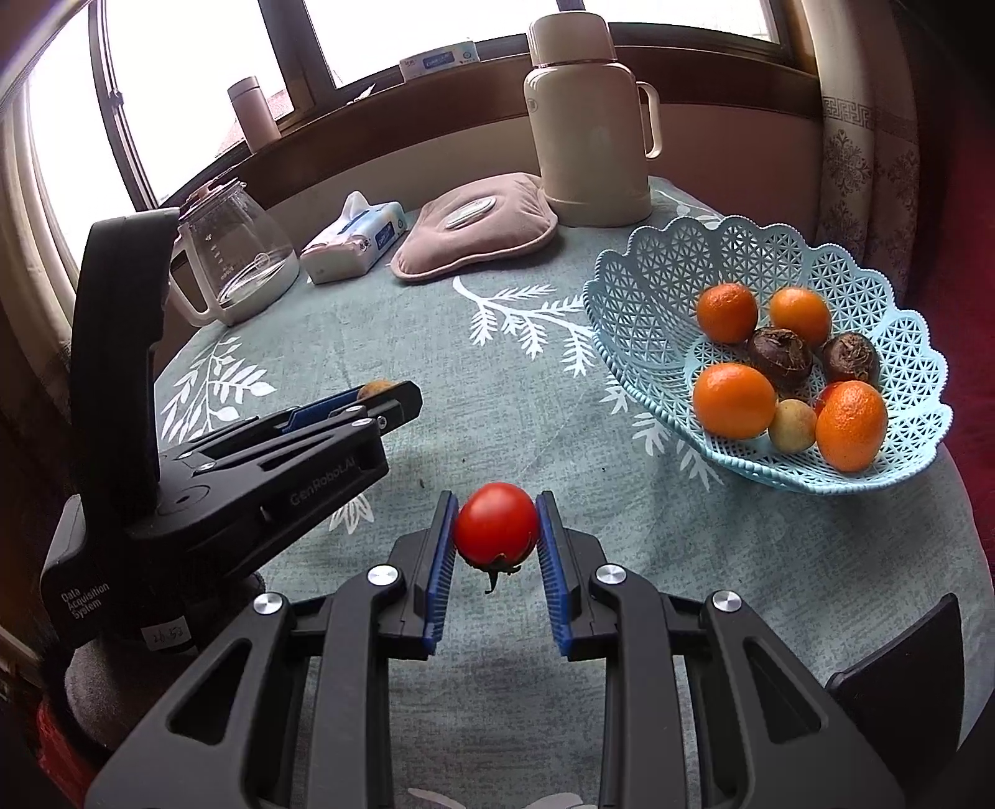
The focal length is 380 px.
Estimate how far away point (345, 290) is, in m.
0.38
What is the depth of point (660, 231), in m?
0.22
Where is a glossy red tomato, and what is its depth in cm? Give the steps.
Location: (496, 521)
Edge pixels: (462, 557), (534, 503)
Size in pixels = √((534 - 462)² + (557 - 503)²) = 90 px
Actual size ≈ 2.6 cm
Distance = focal length · actual size / size in pixels = 380 · 2.6 / 90 = 11.0 cm
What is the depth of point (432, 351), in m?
0.27
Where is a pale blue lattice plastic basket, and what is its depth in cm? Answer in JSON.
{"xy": [653, 299], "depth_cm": 22.0}
